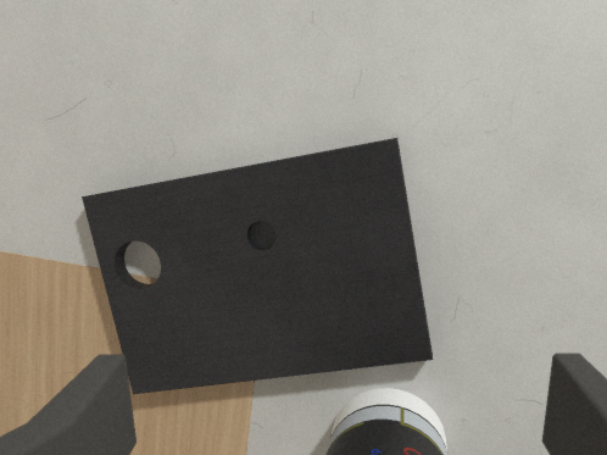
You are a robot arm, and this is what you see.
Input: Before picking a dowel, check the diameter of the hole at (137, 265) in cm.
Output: 2 centimeters
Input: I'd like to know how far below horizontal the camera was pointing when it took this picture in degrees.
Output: 75°
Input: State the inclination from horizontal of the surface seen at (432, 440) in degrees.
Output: 90°
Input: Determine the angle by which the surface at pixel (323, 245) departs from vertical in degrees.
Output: 90°
